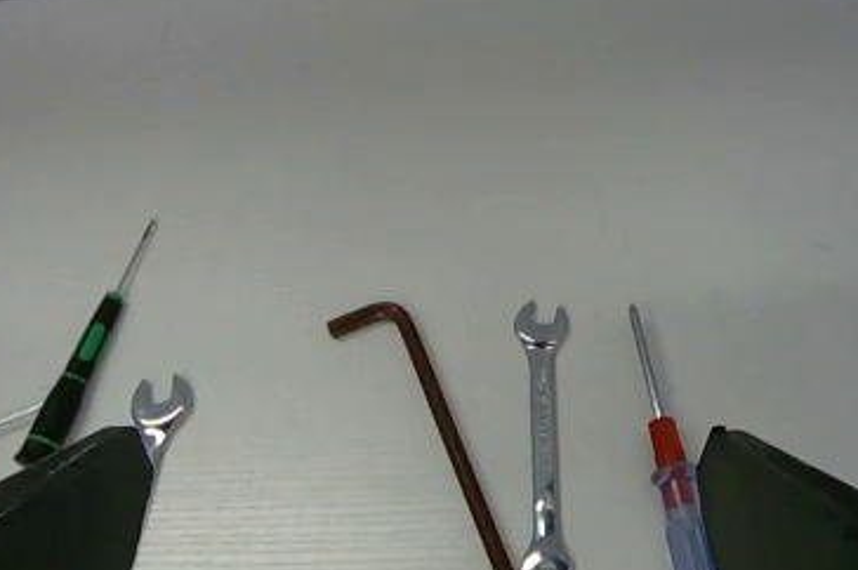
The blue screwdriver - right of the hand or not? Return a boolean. True
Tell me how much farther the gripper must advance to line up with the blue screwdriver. 87 mm or so.
